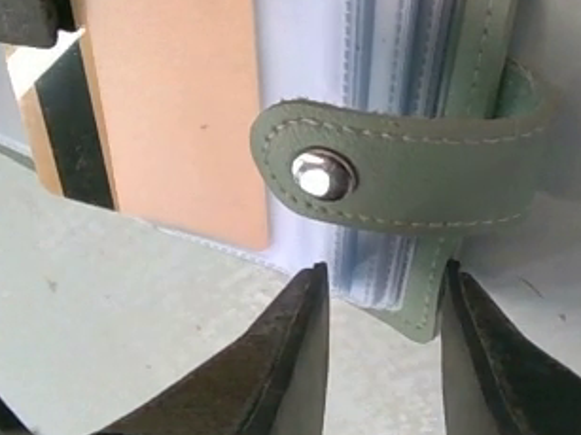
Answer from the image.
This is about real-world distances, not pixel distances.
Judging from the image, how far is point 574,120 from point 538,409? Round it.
6 centimetres.
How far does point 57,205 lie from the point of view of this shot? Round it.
22 centimetres.
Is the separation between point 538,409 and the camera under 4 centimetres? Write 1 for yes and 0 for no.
0
